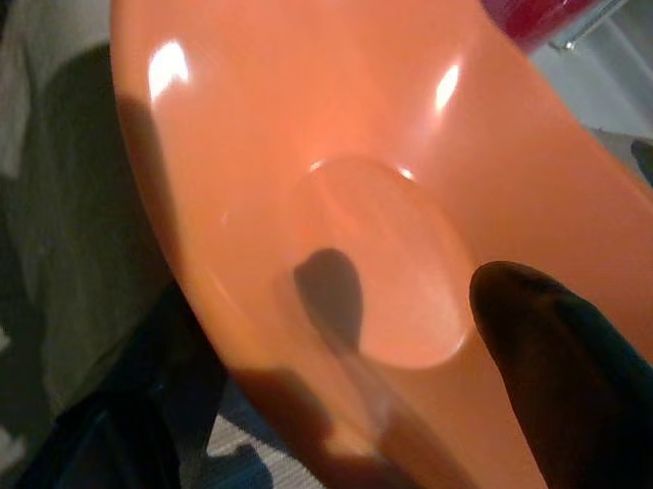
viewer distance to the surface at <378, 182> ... 17.6 centimetres.
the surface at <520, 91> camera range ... 18.4 centimetres.
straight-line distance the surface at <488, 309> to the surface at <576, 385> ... 3.1 centimetres.
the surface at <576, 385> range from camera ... 6.7 centimetres.
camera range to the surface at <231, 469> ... 10.0 centimetres.
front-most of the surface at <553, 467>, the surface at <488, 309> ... The surface at <553, 467>.
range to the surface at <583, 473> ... 6.5 centimetres.
